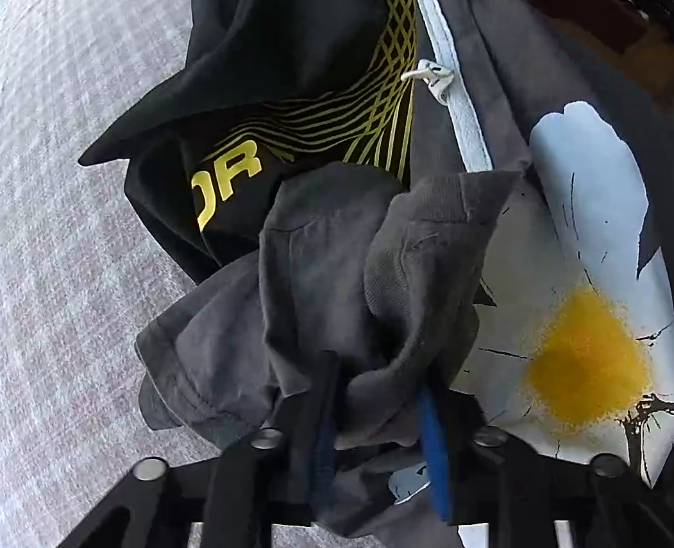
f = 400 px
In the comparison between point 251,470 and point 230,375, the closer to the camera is point 251,470.
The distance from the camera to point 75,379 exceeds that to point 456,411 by 16.1 centimetres.
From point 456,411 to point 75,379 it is 28.8 centimetres.
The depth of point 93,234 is 27.7 centimetres.
